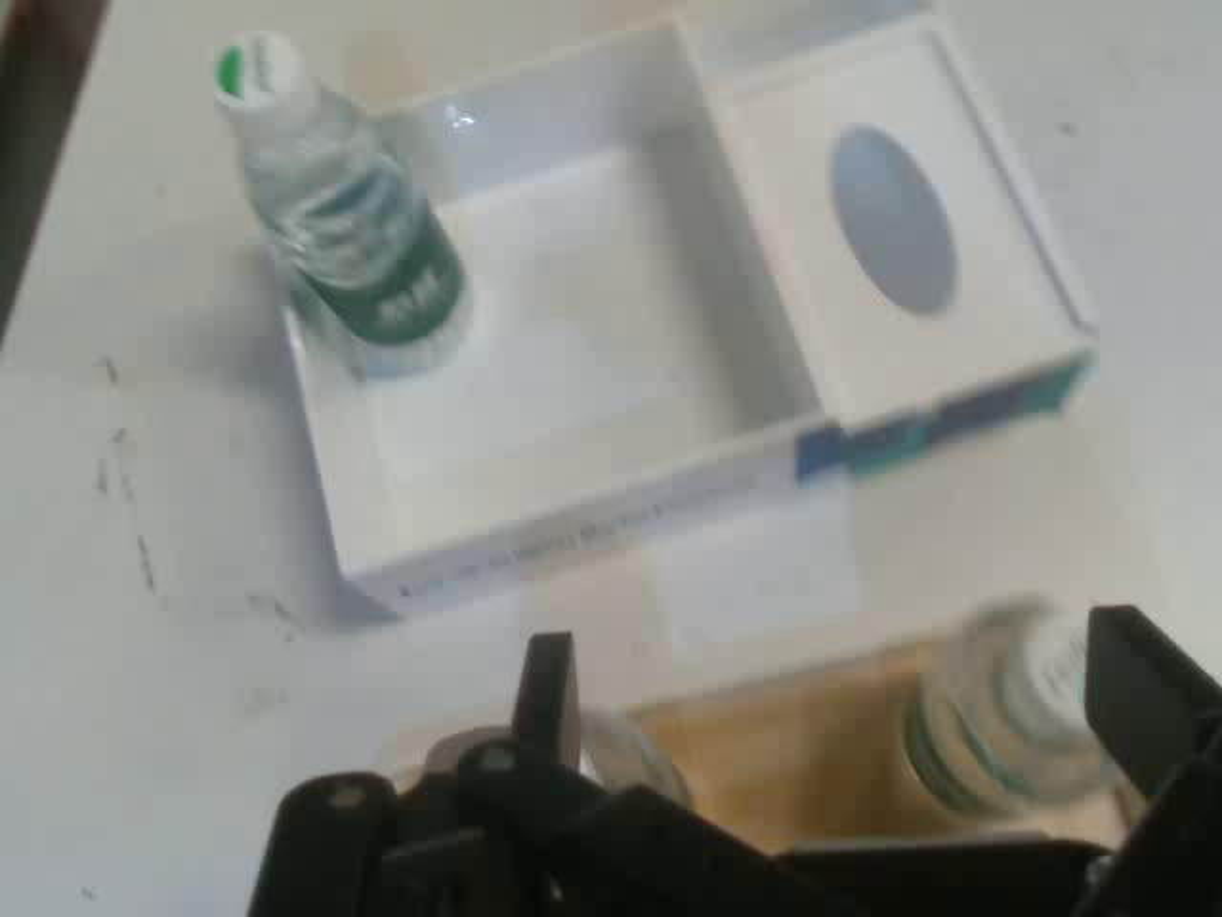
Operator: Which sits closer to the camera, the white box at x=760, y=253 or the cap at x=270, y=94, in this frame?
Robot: the cap
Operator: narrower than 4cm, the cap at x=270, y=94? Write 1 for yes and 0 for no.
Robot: 1
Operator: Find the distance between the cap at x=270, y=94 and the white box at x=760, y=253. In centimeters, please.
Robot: 19.4cm
